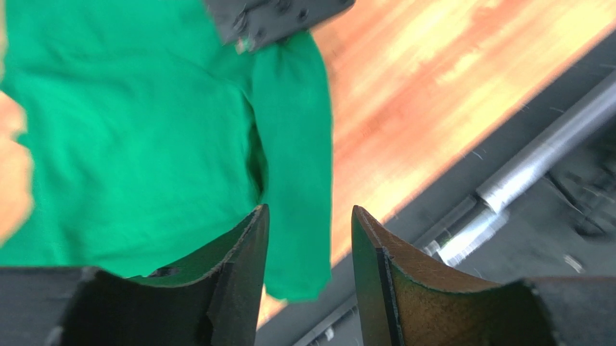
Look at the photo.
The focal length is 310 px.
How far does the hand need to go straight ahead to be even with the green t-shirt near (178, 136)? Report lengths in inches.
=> approx. 3.6 inches
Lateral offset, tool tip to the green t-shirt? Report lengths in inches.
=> 3.9 inches left
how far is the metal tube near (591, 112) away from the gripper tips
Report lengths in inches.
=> approx. 10.0 inches
